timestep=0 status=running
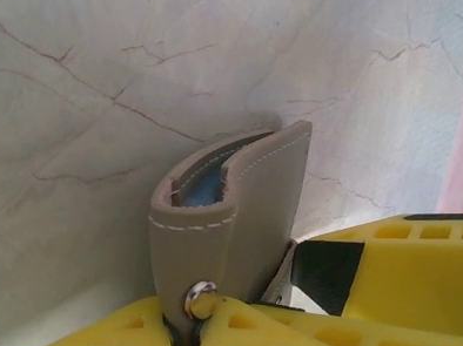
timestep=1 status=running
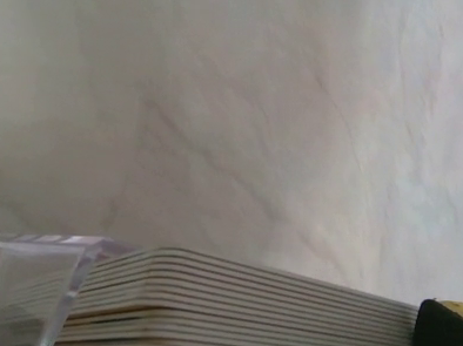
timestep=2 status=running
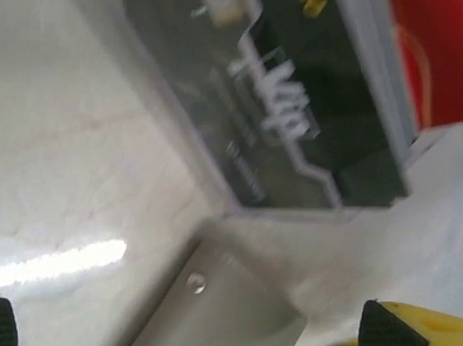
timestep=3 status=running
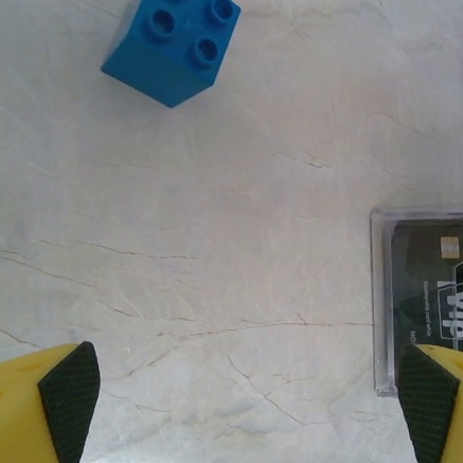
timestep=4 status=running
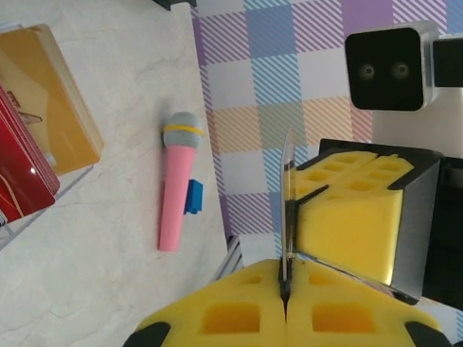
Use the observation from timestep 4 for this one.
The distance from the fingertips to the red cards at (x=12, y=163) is 0.181 m.
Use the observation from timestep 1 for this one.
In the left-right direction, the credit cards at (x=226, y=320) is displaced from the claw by 0.006 m to the right.
